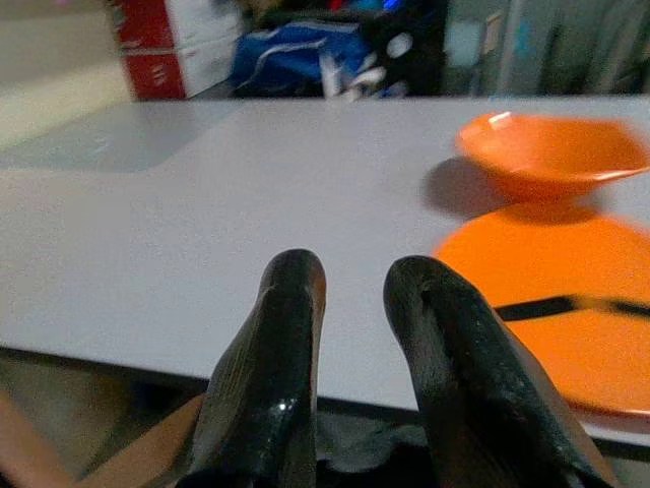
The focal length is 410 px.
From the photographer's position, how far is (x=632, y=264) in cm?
31.2

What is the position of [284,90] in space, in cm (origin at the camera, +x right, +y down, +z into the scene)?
(-9.0, -33.3, 92.1)

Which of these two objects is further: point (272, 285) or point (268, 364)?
point (272, 285)

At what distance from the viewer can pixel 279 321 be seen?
68 millimetres

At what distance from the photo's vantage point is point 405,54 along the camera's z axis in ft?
3.30

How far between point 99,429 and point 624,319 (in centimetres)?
100.8

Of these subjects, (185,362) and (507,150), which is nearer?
(185,362)

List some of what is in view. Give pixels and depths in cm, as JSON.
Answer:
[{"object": "flat round orange plate", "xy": [548, 259], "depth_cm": 32.7}]

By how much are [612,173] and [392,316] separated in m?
0.33

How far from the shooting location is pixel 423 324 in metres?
0.08

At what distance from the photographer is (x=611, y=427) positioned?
0.21m

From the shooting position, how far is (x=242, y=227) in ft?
1.35

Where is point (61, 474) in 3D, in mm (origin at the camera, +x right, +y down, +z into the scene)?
(-573, 508, 894)

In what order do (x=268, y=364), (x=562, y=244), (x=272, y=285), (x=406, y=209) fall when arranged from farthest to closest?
(x=406, y=209) → (x=562, y=244) → (x=272, y=285) → (x=268, y=364)

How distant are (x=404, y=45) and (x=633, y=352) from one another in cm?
92.3

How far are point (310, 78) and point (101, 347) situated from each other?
726mm

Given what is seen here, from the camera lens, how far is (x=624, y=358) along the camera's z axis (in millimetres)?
243

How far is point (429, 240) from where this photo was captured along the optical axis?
36.9cm
